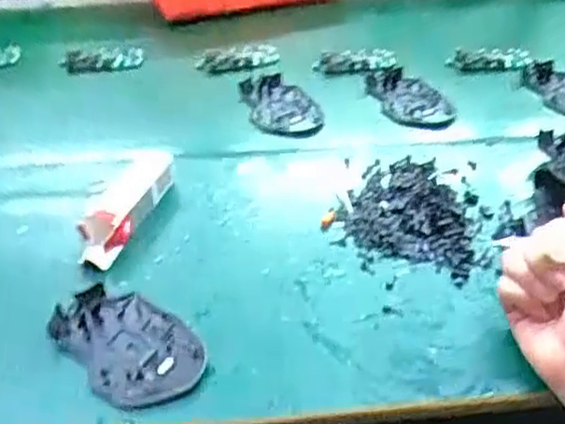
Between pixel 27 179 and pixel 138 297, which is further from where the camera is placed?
pixel 27 179

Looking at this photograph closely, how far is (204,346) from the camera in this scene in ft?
1.576

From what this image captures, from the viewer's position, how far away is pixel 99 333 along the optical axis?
19.34 inches

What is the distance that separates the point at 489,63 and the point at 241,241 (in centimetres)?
41.0

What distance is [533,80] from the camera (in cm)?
77.5

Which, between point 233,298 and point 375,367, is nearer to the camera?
point 375,367

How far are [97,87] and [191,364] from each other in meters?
0.520

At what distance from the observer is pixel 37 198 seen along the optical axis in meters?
0.630

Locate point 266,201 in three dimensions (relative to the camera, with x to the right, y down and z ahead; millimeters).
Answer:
(-14, -10, 623)

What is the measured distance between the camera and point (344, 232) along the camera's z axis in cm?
57.1

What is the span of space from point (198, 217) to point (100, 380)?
181 millimetres

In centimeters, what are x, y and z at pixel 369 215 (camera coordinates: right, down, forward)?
(7.5, 0.3, 58.4)

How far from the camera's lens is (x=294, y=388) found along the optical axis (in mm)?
455

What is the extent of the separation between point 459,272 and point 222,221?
8.12 inches

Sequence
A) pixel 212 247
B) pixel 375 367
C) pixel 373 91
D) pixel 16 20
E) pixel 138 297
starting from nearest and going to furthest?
pixel 375 367
pixel 138 297
pixel 212 247
pixel 373 91
pixel 16 20

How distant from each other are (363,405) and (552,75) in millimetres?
502

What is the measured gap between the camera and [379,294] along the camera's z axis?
0.516 m

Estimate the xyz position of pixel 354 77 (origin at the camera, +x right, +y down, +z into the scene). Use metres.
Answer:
(0.083, -0.155, 0.784)

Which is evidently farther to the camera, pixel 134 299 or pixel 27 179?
pixel 27 179

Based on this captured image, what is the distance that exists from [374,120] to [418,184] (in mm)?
128

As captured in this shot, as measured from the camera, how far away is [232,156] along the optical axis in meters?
0.655

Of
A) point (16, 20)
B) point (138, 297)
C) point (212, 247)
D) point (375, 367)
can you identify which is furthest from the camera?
point (16, 20)

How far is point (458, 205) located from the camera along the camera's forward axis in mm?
588
